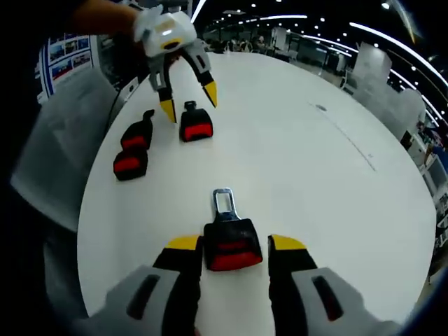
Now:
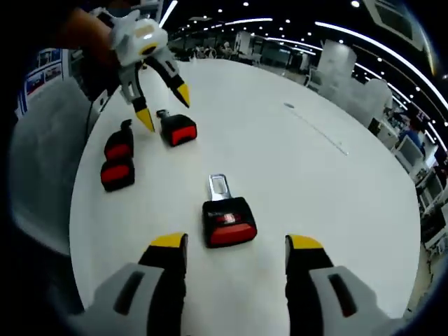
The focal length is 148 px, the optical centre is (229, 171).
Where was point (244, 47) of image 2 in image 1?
[280, 43]
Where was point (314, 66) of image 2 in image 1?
[350, 68]
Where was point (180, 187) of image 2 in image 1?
[188, 185]
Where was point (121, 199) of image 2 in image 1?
[131, 189]
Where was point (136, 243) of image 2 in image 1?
[136, 232]
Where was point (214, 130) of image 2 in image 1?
[235, 128]
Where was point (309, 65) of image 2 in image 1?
[345, 66]
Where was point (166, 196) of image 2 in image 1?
[173, 192]
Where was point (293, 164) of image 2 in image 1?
[313, 174]
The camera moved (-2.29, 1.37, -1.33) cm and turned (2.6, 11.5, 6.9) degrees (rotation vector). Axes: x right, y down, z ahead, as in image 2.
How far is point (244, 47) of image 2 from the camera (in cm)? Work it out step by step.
In image 1: (280, 43)
Lens distortion: too large to triangulate
Depth by eye: about 385.8 cm
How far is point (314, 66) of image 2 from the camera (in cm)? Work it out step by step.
In image 1: (350, 68)
Lens distortion: too large to triangulate
Depth by eye: about 312.5 cm
